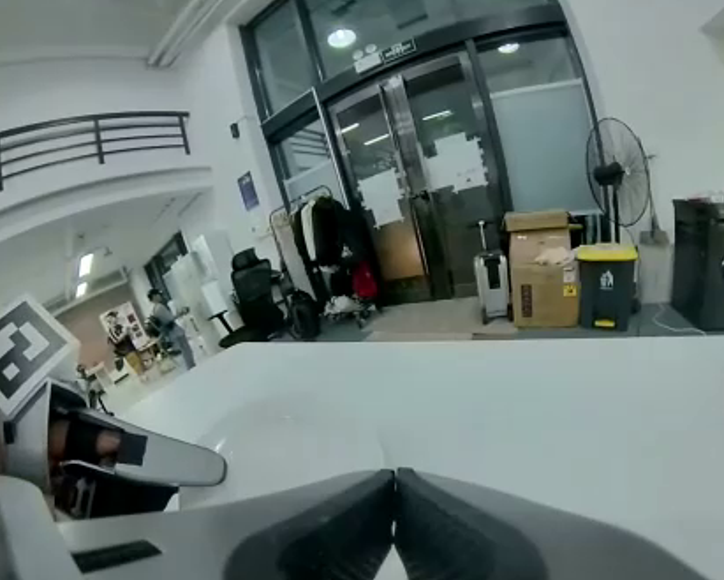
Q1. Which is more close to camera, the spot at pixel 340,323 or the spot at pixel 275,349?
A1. the spot at pixel 275,349

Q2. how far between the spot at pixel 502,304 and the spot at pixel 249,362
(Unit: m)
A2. roughly 1.85 m

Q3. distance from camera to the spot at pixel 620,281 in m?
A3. roughly 1.22 m

